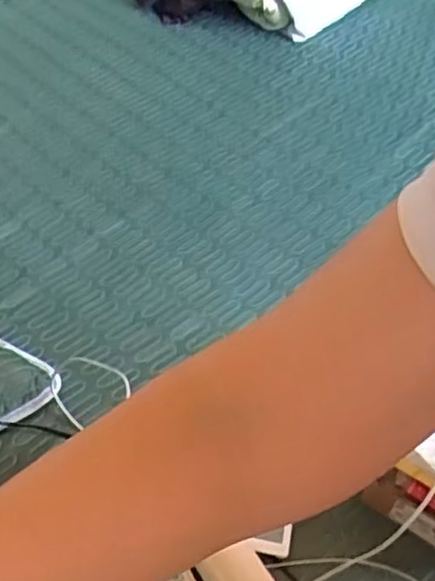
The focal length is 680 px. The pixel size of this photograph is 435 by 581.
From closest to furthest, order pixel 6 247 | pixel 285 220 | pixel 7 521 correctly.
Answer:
pixel 7 521
pixel 6 247
pixel 285 220

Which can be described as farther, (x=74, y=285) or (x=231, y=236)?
(x=231, y=236)

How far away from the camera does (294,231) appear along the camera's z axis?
3.741 feet

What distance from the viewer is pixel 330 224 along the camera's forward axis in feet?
3.820

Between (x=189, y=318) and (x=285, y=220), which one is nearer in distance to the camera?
(x=189, y=318)

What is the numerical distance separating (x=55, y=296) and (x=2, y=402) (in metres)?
0.229

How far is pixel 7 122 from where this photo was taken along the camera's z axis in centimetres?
128.3

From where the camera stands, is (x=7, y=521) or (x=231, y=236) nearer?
(x=7, y=521)

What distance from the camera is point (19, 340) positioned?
915 mm

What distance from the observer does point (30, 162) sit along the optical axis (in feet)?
3.988

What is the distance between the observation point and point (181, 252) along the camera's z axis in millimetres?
1075

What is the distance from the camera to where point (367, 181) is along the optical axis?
1247mm

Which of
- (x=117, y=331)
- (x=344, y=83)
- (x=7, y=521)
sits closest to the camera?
(x=7, y=521)

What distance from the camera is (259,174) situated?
49.15 inches

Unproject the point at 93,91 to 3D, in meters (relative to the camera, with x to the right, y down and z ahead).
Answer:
(-0.252, -0.396, 1.413)

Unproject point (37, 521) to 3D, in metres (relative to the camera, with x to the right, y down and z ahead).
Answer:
(-0.075, 0.096, 0.268)

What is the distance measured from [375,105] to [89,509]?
1290 mm

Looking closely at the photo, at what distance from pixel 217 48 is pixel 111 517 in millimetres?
1348

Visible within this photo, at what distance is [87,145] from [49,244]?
0.306m

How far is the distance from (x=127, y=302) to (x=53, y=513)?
2.340 feet

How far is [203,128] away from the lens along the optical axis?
4.391ft

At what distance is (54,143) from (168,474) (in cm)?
109.2

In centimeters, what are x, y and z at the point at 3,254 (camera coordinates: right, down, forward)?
(-32.7, -5.4, 102.8)
